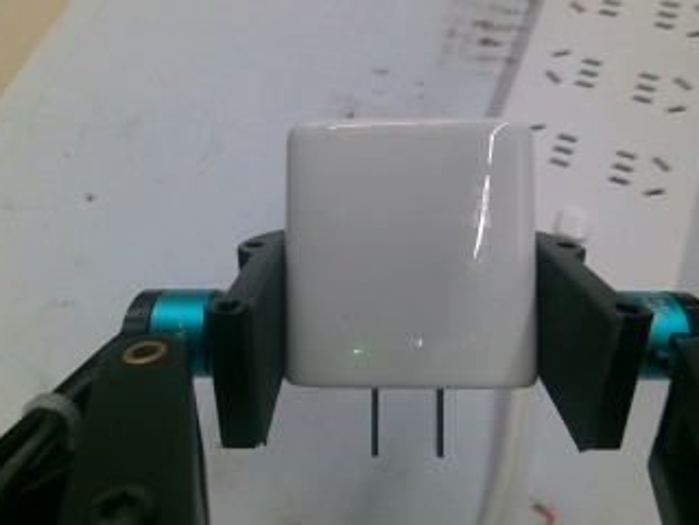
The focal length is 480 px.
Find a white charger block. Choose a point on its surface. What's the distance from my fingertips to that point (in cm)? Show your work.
Where the fingertips would meet: pixel (403, 294), depth ≈ 11.4 cm
White charger block: pixel (411, 241), depth ≈ 9.0 cm
Ahead = object depth - fingertip depth = 9.0 - 11.4 = -2.4 cm
Right of the fingertips ≈ 0.0 cm
Down from the fingertips ≈ -1.1 cm
Total distance = √(ahead² + right² + down²) = √((-2.4)² + 0.0² + (-1.1)²) = 2.6 cm
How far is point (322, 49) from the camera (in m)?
0.268
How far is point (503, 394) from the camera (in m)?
0.202
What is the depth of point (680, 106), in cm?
20.5
